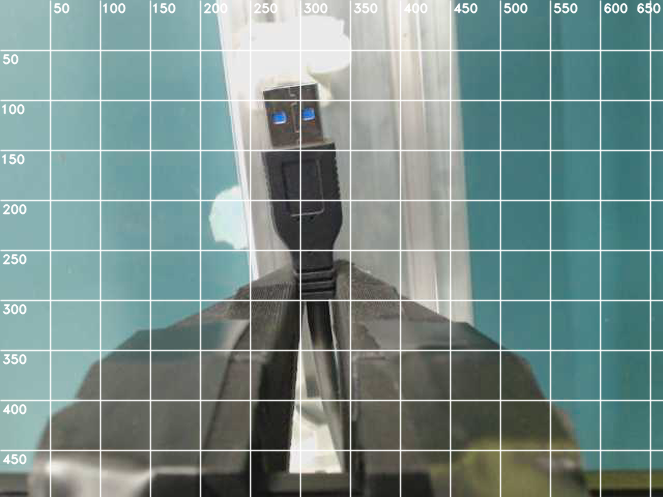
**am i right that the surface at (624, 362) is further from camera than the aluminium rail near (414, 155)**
yes

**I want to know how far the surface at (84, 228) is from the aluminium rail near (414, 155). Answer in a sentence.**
A straight line from the surface at (84, 228) to the aluminium rail near (414, 155) would be 3.8 in long.

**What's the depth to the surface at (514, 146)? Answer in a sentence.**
The camera sees the surface at (514, 146) at a depth of 8.4 in.

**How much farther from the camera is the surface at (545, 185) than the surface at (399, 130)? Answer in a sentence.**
How much farther the surface at (545, 185) is than the surface at (399, 130) from the camera: 1.1 in.

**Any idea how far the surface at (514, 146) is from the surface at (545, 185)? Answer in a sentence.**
The surface at (514, 146) and the surface at (545, 185) are 0.6 in apart.

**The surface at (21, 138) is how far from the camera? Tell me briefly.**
The surface at (21, 138) sits 7.3 in from the camera.

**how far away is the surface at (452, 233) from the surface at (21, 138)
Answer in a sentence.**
The Euclidean distance from the surface at (21, 138) to the surface at (452, 233) measures 4.8 in.

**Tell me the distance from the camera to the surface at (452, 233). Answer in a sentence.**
The camera sees the surface at (452, 233) at a depth of 7.5 in.

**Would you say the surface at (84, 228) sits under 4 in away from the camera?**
no

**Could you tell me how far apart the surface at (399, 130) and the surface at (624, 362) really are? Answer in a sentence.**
The distance separating the surface at (399, 130) and the surface at (624, 362) is roughly 4.6 in.

